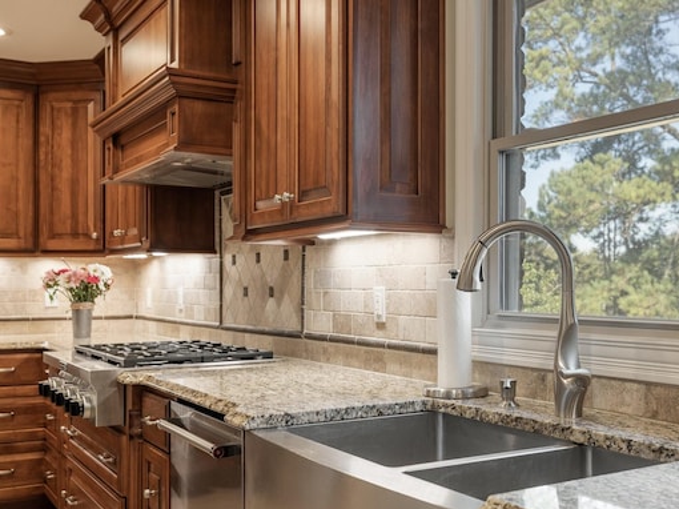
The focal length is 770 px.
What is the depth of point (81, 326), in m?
4.195
